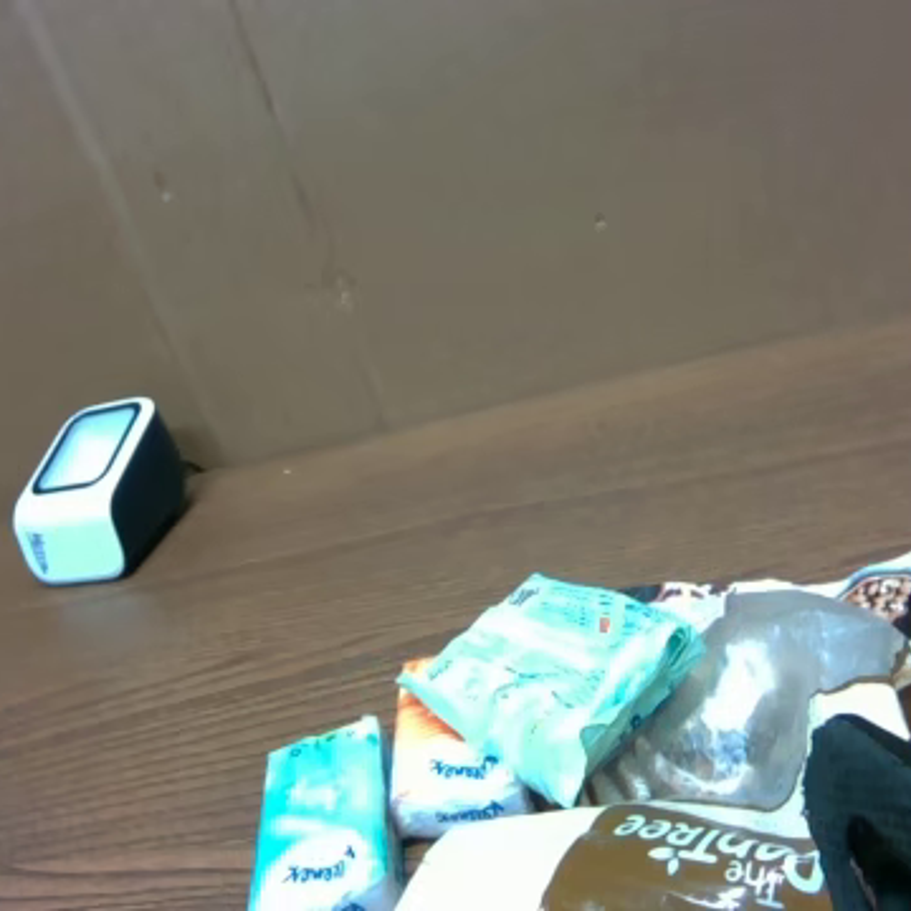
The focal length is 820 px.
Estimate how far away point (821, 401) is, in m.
0.494
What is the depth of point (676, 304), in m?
0.584
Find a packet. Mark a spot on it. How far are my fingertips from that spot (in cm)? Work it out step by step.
Where the fingertips would meet: at (413, 753), depth ≈ 9.5 cm
Packet: at (570, 659), depth ≈ 28.8 cm
Ahead = object depth - fingertip depth = 28.8 - 9.5 = 19.3 cm
Right of the fingertips ≈ 5.5 cm
Down from the fingertips ≈ 3.8 cm
Distance = √(ahead² + right² + down²) = √(19.3² + 5.5² + 3.8²) = 20.4 cm
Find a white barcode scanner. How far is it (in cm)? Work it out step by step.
Location: (105, 494)
Edges: (34, 574), (164, 422)
Apparent size = √((164 - 34)² + (574 - 422)²) = 200 px
Physical size ≈ 14.3 cm
Depth = focal length · physical size / apparent size = 820 · 14.3 / 200 = 58.6 cm
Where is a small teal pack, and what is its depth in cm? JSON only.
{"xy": [325, 856], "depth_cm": 28.2}
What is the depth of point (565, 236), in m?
0.572
